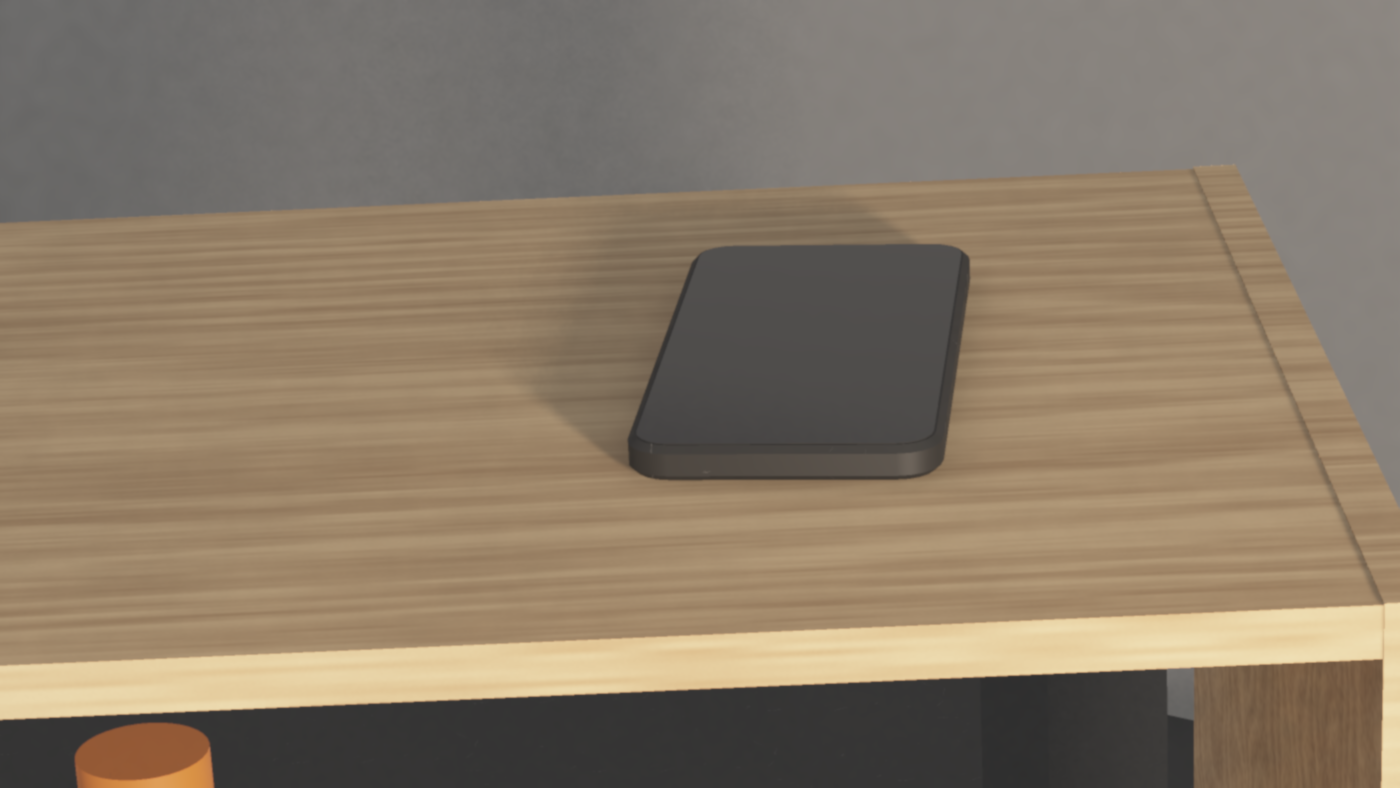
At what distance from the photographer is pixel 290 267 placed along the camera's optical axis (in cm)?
96.8

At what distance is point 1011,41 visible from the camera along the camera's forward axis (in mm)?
3658

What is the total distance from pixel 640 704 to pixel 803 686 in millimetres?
169

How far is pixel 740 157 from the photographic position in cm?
387.9

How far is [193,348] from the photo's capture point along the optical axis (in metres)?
0.91

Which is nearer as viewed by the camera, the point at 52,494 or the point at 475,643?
the point at 475,643

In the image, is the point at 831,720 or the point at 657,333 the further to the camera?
the point at 831,720

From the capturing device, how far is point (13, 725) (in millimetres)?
3906

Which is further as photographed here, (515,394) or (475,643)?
(515,394)

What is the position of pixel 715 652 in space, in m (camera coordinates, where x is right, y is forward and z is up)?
(0.003, 0.739, -0.050)

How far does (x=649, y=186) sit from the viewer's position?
395.5cm

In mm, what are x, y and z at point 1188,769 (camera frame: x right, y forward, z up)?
(471, 3684, -362)

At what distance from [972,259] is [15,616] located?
28.7 centimetres

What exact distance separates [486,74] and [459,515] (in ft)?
10.66

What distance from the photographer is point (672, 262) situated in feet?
3.14

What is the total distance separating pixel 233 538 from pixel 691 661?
0.372 feet

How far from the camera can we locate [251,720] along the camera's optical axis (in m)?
3.89
